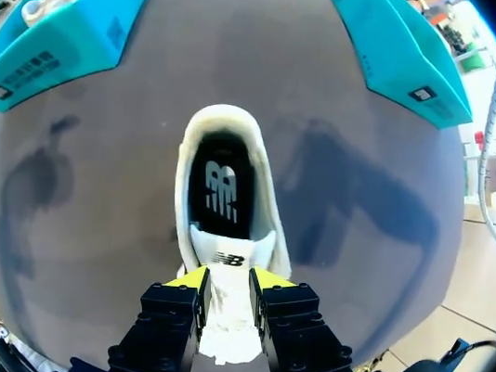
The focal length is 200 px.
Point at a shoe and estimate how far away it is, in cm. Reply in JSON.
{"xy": [229, 226], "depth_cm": 18.8}
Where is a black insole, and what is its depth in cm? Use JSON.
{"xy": [221, 178], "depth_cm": 17.8}
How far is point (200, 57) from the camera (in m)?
0.216
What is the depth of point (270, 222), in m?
0.134
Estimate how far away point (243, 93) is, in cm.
22.4
